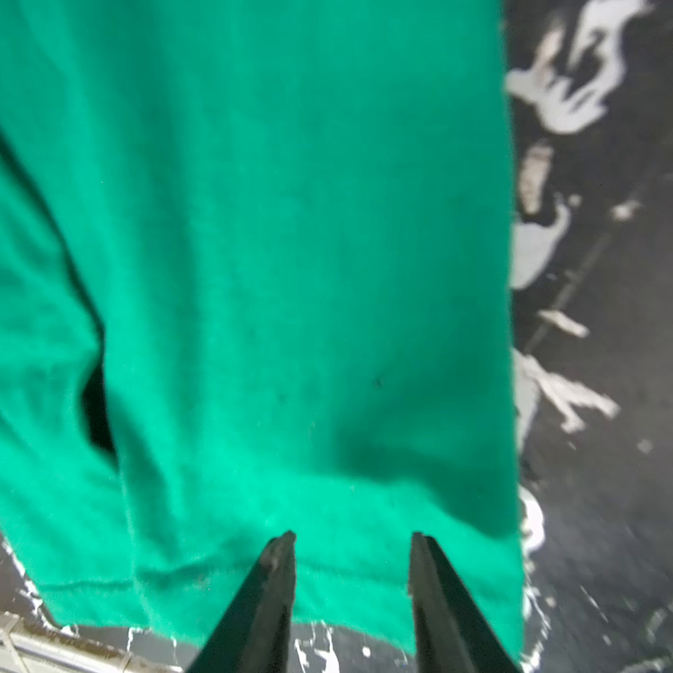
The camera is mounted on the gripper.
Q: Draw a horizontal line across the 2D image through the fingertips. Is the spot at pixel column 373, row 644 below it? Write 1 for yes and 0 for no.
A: 1
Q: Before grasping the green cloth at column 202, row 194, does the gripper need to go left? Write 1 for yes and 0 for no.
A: 1
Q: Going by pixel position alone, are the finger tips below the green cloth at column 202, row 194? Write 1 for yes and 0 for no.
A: 1
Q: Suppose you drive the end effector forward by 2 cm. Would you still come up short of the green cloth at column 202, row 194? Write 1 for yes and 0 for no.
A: 1
